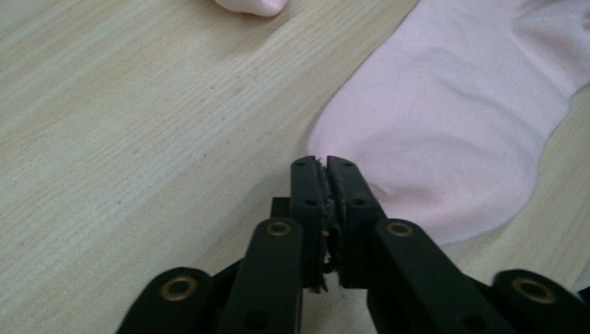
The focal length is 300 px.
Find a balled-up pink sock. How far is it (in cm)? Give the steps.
Pixel: (443, 116)
Edge pixels: (377, 50), (546, 139)
Size in pixels = √((546 - 377)² + (139 - 50)²) = 191 px
True size ≈ 8.3 cm
Distance = focal length · true size / size in pixels = 300 · 8.3 / 191 = 13.0 cm
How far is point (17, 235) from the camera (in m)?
0.10
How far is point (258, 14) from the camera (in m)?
0.12
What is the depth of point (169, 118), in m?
0.12
